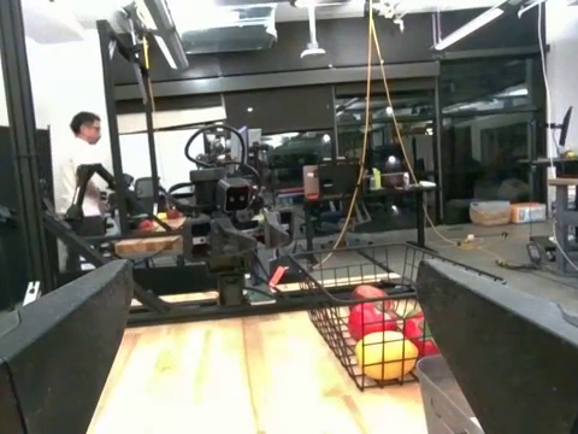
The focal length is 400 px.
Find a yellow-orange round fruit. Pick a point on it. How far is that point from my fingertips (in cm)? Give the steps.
Where the fingertips would meet: at (286, 281), depth: about 10.9 cm
Yellow-orange round fruit: at (387, 351), depth: about 48.7 cm
Ahead = object depth - fingertip depth = 48.7 - 10.9 = 37.8 cm
Right of the fingertips: about 16.2 cm
Down from the fingertips: about 15.1 cm
Distance = sqrt(ahead^2 + right^2 + down^2) = sqrt(37.8^2 + 16.2^2 + 15.1^2) = 43.8 cm
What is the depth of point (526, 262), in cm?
361.5
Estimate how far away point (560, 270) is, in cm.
331.7
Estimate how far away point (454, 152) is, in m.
4.86
